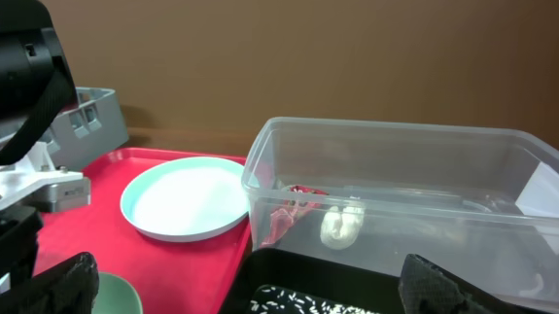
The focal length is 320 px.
To bring the tool in line with the plate seen at 184,201, nudge it left.
The along-axis distance from the fingertips to the plate seen at 184,201 works out to 0.297 metres.
